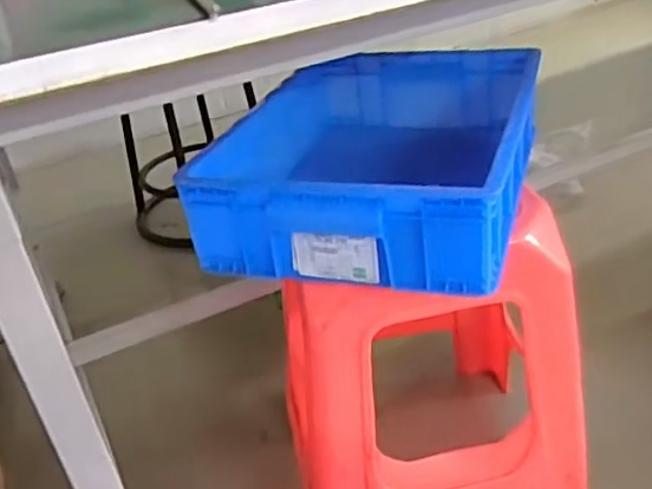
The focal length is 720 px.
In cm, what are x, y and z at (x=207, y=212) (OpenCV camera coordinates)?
(-11.0, -3.0, 67.0)

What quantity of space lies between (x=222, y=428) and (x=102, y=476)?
0.459 metres

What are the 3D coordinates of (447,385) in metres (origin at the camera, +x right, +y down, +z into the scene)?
(0.193, 0.225, 1.140)

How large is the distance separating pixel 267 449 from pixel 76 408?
487mm

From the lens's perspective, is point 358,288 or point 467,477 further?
point 467,477

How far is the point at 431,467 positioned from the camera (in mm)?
802

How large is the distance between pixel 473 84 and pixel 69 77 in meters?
0.581

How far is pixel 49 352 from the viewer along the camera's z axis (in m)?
0.607

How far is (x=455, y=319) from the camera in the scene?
1120 mm

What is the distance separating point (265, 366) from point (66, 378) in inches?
22.62

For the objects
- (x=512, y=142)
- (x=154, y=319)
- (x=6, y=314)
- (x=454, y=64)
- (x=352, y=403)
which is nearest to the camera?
(x=6, y=314)

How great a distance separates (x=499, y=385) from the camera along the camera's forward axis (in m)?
1.118

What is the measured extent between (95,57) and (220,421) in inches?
32.16

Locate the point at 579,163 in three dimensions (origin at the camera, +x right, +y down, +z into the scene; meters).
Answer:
(0.534, -0.170, 1.501)

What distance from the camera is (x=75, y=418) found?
649 millimetres

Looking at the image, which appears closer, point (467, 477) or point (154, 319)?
point (467, 477)

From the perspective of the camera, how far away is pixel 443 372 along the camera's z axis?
117.3cm

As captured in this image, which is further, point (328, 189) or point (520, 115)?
point (520, 115)

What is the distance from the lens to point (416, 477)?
2.642 ft

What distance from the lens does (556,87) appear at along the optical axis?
2.006 meters

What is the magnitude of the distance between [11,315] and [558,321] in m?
0.521

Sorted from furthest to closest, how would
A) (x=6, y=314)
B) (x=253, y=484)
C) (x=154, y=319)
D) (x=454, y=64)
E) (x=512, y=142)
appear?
(x=154, y=319) > (x=253, y=484) > (x=454, y=64) > (x=512, y=142) > (x=6, y=314)

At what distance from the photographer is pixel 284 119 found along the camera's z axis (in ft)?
2.699
